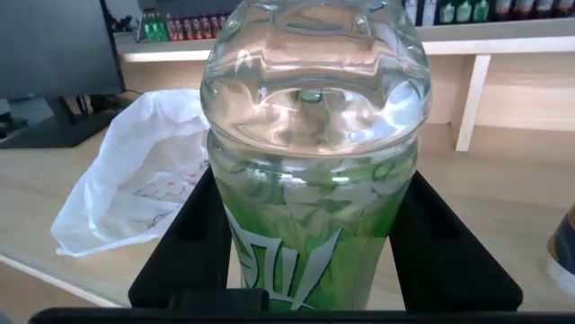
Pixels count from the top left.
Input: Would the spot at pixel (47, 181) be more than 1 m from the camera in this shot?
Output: No.
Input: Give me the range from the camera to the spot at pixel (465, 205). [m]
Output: 0.383
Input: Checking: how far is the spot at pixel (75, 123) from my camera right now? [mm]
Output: 806
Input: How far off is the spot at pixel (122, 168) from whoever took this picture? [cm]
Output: 50.4
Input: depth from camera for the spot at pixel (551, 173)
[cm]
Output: 41.5
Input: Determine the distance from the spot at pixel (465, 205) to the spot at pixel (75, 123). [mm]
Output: 936
